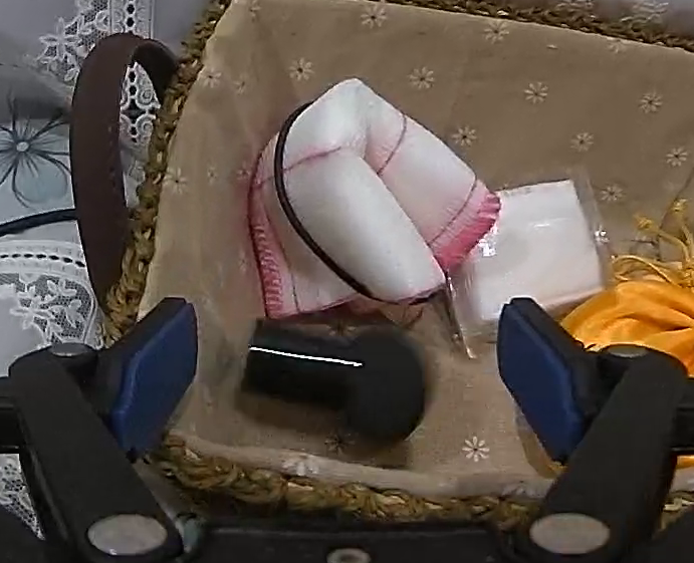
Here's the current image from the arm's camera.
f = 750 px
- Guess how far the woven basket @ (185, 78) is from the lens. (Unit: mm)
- 217 millimetres
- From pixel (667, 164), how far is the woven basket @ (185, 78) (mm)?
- 204 millimetres
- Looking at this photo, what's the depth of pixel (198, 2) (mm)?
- 256 millimetres
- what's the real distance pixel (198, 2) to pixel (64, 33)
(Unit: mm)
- 52 millimetres
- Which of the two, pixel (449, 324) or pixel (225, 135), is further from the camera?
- Pixel (449, 324)
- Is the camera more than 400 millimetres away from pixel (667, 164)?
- No
